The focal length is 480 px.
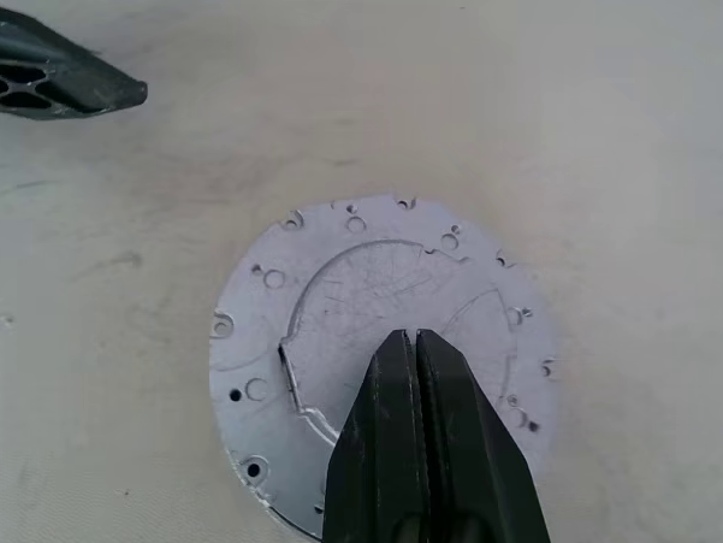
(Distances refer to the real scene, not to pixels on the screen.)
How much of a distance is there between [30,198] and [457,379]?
184 millimetres

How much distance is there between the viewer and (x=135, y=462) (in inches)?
5.52

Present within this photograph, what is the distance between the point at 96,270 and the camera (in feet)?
0.558

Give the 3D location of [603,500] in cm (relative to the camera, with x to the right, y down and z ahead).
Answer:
(7.0, 6.7, 13.7)

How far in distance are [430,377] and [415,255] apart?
4.4 cm

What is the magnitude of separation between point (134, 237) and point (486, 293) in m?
0.131

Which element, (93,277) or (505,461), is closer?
(505,461)

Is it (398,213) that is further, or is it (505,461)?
(398,213)

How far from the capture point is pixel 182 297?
166mm

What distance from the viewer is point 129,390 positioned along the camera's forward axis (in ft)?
0.499

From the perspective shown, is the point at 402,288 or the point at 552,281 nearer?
the point at 402,288

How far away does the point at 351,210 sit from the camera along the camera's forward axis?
4.75 inches

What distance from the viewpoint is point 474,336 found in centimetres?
11.0

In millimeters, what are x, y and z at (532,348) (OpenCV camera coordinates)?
(40, 18, 112)

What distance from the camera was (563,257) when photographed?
17.6 centimetres

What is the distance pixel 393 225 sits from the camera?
0.119m

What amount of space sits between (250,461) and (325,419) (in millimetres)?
17
